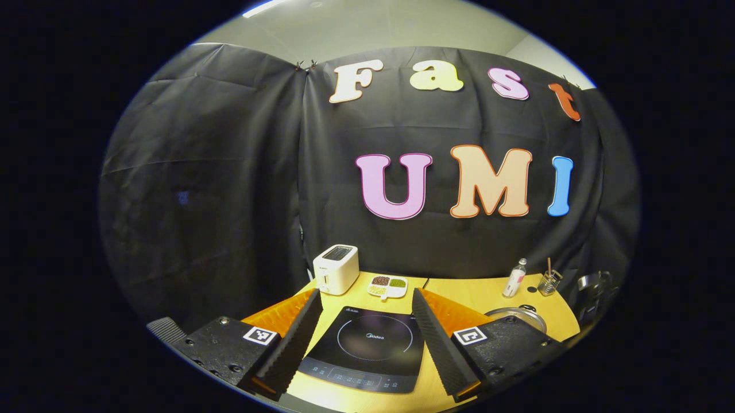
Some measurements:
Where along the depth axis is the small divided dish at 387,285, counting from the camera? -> The small divided dish at 387,285 sits about 67.4 cm away.
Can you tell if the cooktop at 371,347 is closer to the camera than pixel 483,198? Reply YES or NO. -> YES
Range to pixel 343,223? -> About 84.1 cm from the camera.
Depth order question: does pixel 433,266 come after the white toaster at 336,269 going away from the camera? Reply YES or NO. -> YES
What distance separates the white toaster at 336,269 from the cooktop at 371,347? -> It's about 33.2 cm.
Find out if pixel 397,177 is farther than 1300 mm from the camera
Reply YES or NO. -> NO
